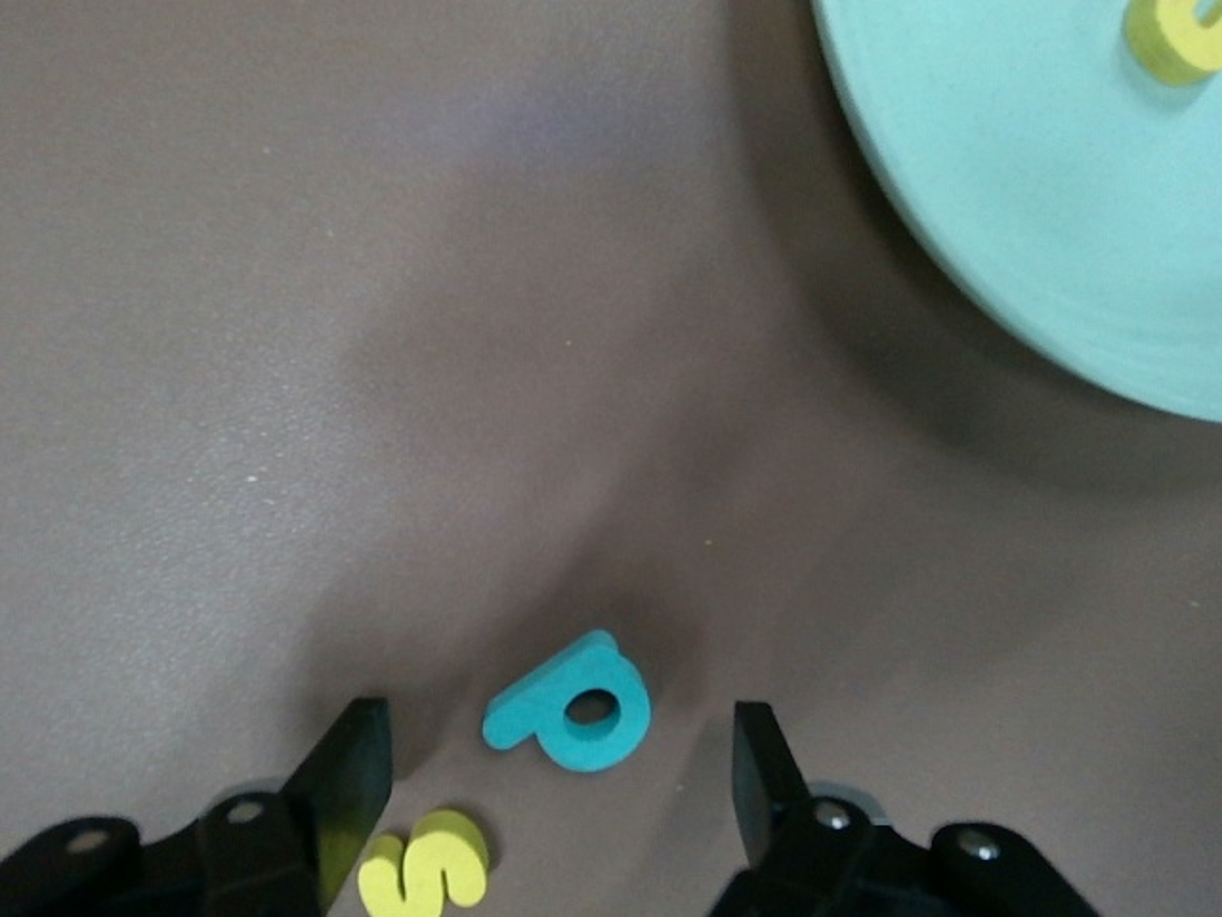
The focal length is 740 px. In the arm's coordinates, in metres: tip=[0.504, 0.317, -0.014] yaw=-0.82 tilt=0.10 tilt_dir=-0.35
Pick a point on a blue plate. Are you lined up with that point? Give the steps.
Blue plate: at (1054, 172)
Spot straight below the gripper: (567, 730)
Offset right in the picture ≈ 0.103 m
Offset up in the picture ≈ 0.119 m
Picture right, in the arm's axes = (cos(yaw), sin(yaw)) = (cos(-0.82), sin(-0.82)) = (0.682, -0.731)
Picture up, in the arm's axes = (-sin(yaw), cos(yaw)) = (0.731, 0.682)
Move = offset right × picture right + offset up × picture up = 0.103 × (0.682, -0.731) + 0.119 × (0.731, 0.682) = (0.157, 0.006) m
Target = tip + move = (0.504, 0.317) + (0.157, 0.006) = (0.661, 0.323) m
Distance to move = √(0.157² + 0.006²) = 0.157 m
Lined up (within 0.02 m)? 0.157 ≥ 0.02, so no
